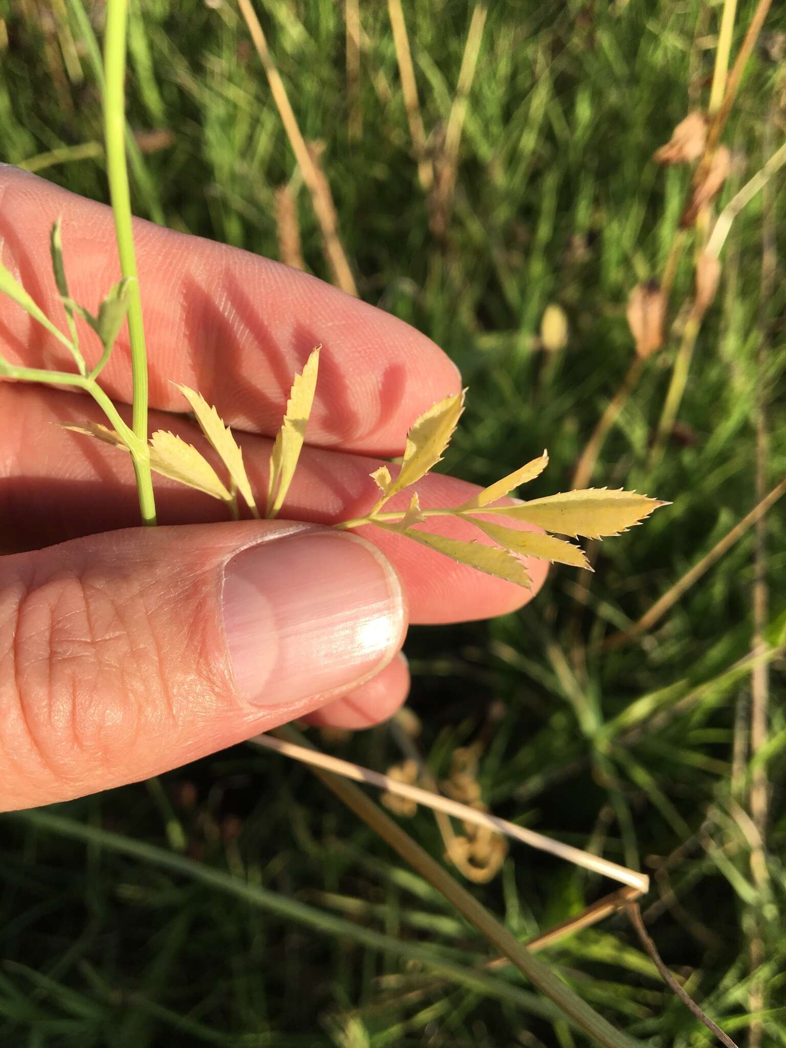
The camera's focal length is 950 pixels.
1. How far is the leaf stem at (x=390, y=517) located from the yellow-green leaflet at (x=584, y=512), in m?
0.021m
2. Of the yellow-green leaflet at (x=584, y=512) and the pale dried grass stem at (x=457, y=810), is the latter farther from the camera? (Y/N)
Y
3. Looking at this photo, is the leaf stem at (x=390, y=517) farther from the camera than point (x=630, y=753)? (Y/N)
N
4. Checking: how far is point (x=308, y=851) from my camera right now, in m?
0.148m
5. what is distance of point (x=706, y=374) to the camera
In m, please.
0.167m
6. I'd like the distance from the camera to point (x=229, y=261). In m, please.
0.141m
7. Checking: how far is the pale dried grass stem at (x=457, y=810) from point (x=308, y=851), in m?
0.046m
8. I need the actual distance from point (x=229, y=261) to point (x=630, y=753), not the on-screen one. In m, please.
0.099m
